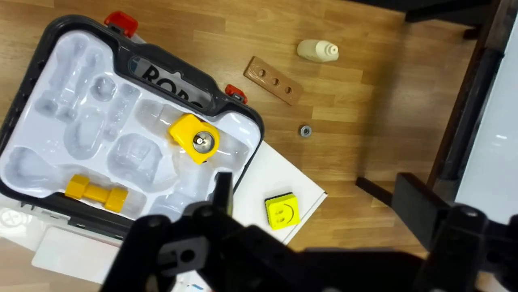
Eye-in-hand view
1. Figure out the length of the wooden strip. In centimetres, please. Answer in a sentence.
At its longest, the wooden strip measures roughly 12.2 cm.
2. Which object, the flat yellow smiley block or the white box, has more distance to the camera? Answer in a sentence.
Of the flat yellow smiley block and the white box, the more remote from the camera is the flat yellow smiley block.
3. What width must the gripper clear to close on the flat yellow smiley block (centimetres)? Answer in a sentence.
To fit around the flat yellow smiley block, the fingers should spread 5.4 cm.
